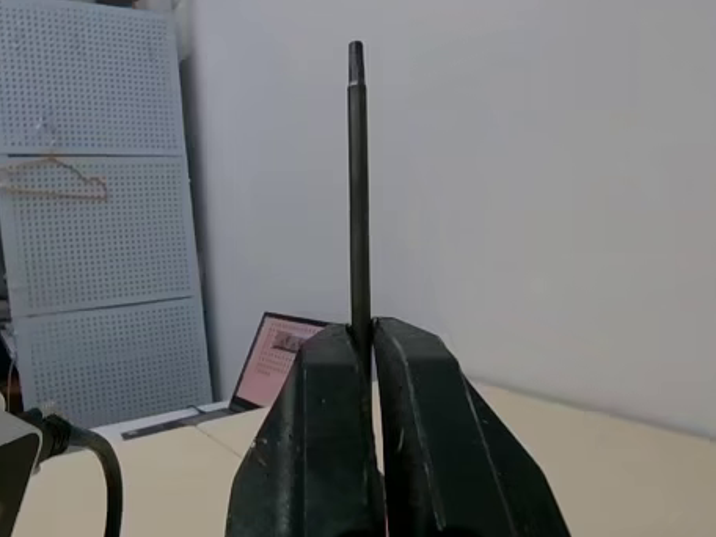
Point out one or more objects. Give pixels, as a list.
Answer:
- pegboard [87, 223]

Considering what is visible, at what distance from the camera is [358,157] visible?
0.366 feet

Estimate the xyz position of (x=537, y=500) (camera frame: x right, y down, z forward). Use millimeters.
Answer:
(18, 24, 65)

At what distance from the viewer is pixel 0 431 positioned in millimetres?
125

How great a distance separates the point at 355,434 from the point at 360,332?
3.2 centimetres

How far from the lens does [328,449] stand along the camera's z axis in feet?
0.217

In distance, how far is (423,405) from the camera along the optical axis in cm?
7.2

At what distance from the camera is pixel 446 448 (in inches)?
2.66

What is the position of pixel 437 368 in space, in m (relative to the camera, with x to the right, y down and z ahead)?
(0.010, 0.013, 0.079)

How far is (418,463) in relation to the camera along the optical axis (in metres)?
0.066

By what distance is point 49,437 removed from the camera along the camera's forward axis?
16.1cm

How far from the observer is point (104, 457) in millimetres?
209
